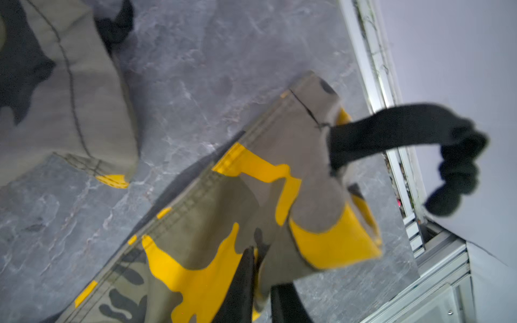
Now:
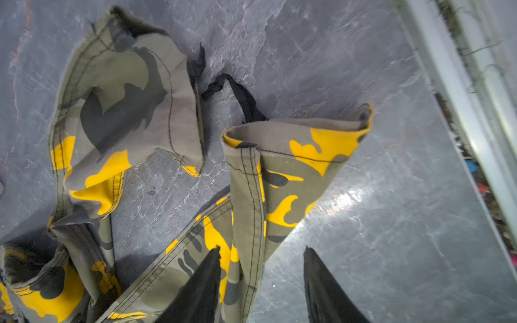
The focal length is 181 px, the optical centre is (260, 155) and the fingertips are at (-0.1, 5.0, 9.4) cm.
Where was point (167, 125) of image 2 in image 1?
[70, 115]
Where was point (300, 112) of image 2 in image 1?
[258, 98]
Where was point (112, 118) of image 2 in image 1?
out of view
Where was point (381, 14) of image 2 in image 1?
[327, 6]
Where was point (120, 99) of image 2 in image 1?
out of view
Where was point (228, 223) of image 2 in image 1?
[179, 238]
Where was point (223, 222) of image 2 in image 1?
[171, 238]
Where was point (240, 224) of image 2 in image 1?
[195, 236]
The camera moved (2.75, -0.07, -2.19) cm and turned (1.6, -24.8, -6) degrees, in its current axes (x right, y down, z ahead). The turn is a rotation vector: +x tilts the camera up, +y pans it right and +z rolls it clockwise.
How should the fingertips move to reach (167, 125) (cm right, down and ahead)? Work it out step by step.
In image 1: (70, 115)
Lens distortion: small
With the camera's turn undone = (70, 115) rotated by (-1.6, 24.8, 6) degrees = (192, 119)
Disparity in x = 192 − 167 = 25 px
Pixels from centre = 192 − 260 = -68 px
Depth = (focal length × move right − pixels from centre × move ahead) / disparity = (181 × 2.75 − (-68) × (-2.19)) / 25 = (497.75 − 148.92) / 25 = 348.83 / 25 = 14.0 cm
Right of the camera = (x − centre x) × depth / focal length = (167 − 260) × 14.0 / 181 = -7.2 cm
Down from the camera = (y − centre y) × depth / focal length = (125 − 155) × 14.0 / 181 = -2.3 cm
From the fingertips = (right, down, depth) − fingertips = (-7.2, -2.3, 14.0) − (-0.1, 5.0, 9.4) = (-7.1, -7.3, 4.6) cm
Between the fingers? no
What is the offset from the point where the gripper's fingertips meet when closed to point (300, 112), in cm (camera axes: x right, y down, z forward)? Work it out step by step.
In image 1: (258, 98)
Lens distortion: small
With the camera's turn undone = (258, 98) rotated by (-1.6, 24.8, 6) degrees = (347, 103)
Disparity in x = 347 − 300 = 47 px
Pixels from centre = 347 − 260 = 87 px
Depth = (focal length × move right − pixels from centre × move ahead) / disparity = (181 × 2.75 − 87 × (-2.19)) / 47 = (497.75 − (-190.53)) / 47 = 688.28 / 47 = 14.6 cm
Right of the camera ≈ 3.2 cm
Down from the camera ≈ -3.3 cm
From the fingertips = (right, down, depth) − fingertips = (3.2, -3.3, 14.6) − (-0.1, 5.0, 9.4) = (3.3, -8.3, 5.2) cm
Between the fingers? no
